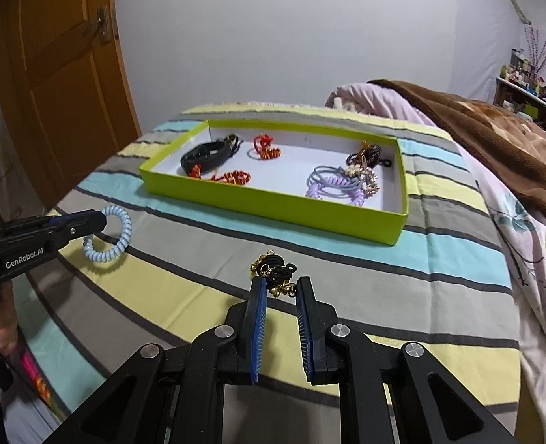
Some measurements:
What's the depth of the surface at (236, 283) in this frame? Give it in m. I'd estimate 0.172 m.
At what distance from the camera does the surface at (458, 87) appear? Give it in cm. It's 122.2 cm away.
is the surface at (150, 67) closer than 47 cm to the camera No
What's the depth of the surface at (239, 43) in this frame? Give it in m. The camera is 1.012 m from the surface at (239, 43).
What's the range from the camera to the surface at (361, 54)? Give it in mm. About 1095 mm from the camera.
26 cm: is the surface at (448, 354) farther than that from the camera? No
